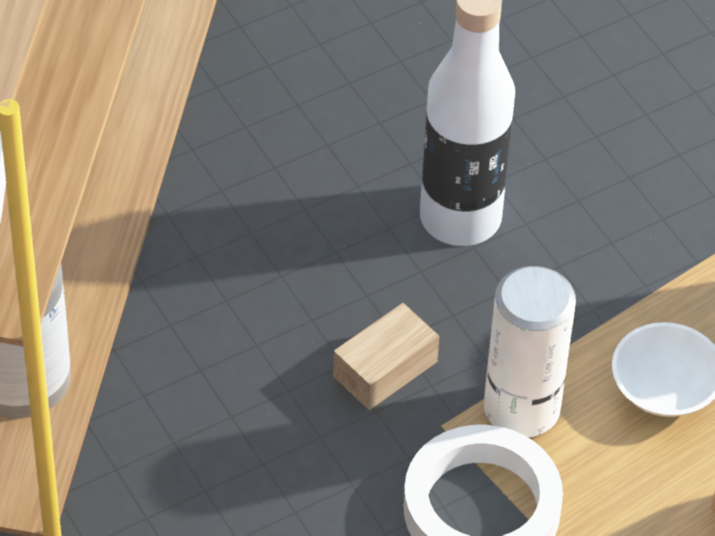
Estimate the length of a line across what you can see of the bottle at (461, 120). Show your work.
Physical size ~ 5.8 cm
Edges: (426, 118), (510, 125)
Size in pixels = sqrt((510 - 426)**2 + (125 - 118)**2) = 84 px
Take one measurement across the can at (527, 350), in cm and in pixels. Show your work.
Physical size ~ 5.2 cm
Edges: (490, 346), (567, 356)
Size in pixels = sqrt((567 - 490)**2 + (356 - 346)**2) = 78 px
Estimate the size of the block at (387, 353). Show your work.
Physical size ~ 7.1 cm
Edges: (344, 385), (427, 326)
Size in pixels = sqrt((427 - 344)**2 + (385 - 326)**2) = 102 px
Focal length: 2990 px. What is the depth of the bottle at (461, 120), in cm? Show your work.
Distance from the camera = focal length * physical size / size in pixels = 2990 * 5.8 / 84 = 206.5 cm
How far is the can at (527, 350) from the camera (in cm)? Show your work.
Distance from the camera = focal length * physical size / size in pixels = 2990 * 5.2 / 78 = 199.3 cm
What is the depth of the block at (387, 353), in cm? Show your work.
Distance from the camera = focal length * physical size / size in pixels = 2990 * 7.1 / 102 = 208.1 cm
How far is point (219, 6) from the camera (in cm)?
229.8
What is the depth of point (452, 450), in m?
2.026
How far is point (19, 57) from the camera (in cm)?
166.8
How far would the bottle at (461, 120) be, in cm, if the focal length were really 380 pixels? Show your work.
Distance from the camera = focal length * physical size / size in pixels = 380 * 5.8 / 84 = 26.2 cm
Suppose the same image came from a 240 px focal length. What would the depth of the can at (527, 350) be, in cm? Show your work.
Distance from the camera = focal length * physical size / size in pixels = 240 * 5.2 / 78 = 16.0 cm
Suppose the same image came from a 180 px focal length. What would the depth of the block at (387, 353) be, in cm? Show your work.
Distance from the camera = focal length * physical size / size in pixels = 180 * 7.1 / 102 = 12.5 cm
